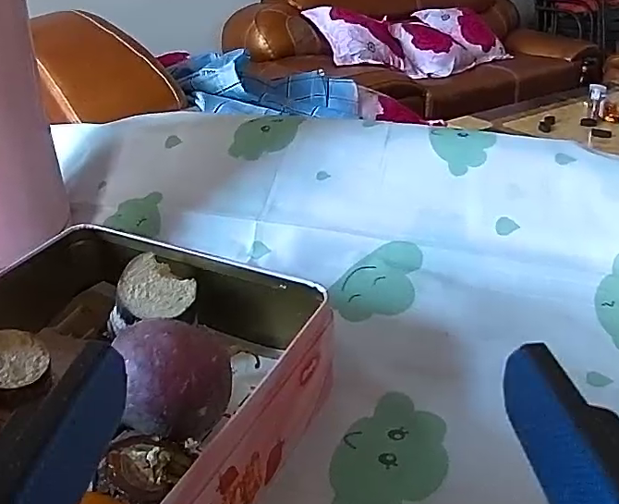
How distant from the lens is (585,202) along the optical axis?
30.7 centimetres

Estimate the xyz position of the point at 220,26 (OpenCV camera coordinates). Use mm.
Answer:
(-440, -1094, 2592)

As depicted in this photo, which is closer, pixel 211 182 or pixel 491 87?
pixel 211 182

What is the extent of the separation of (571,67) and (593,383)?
10.480ft

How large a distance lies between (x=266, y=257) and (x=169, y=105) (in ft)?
3.174

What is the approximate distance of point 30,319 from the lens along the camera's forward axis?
26.4 cm

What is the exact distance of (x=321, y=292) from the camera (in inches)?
9.37

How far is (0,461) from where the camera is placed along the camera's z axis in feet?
0.248

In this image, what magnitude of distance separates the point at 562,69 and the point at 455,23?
0.668m

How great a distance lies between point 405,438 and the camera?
0.220 m

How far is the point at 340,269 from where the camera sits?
0.326m

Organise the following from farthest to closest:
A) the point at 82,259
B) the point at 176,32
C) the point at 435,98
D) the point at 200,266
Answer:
the point at 176,32 → the point at 435,98 → the point at 82,259 → the point at 200,266

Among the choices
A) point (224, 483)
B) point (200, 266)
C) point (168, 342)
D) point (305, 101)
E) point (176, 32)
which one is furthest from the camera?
point (176, 32)

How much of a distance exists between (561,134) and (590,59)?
2001mm

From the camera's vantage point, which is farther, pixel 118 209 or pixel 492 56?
pixel 492 56

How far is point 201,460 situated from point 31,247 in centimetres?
23.7

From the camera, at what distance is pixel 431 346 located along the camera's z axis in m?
0.268

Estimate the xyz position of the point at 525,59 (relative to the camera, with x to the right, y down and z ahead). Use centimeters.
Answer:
(121.2, -105.4, 287.7)

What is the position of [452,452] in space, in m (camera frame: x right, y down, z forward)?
(0.056, 0.080, 0.211)

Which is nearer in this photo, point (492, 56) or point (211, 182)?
point (211, 182)

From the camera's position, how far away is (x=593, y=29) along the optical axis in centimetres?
327.6

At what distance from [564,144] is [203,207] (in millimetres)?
238

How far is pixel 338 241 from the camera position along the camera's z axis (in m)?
0.338
